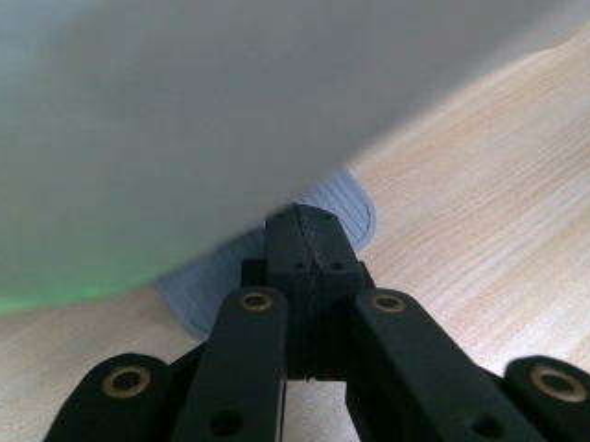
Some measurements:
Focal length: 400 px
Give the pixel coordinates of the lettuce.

This photo doesn't show any lettuce.

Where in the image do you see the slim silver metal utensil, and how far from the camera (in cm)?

This image doesn't seem to have a slim silver metal utensil in it.

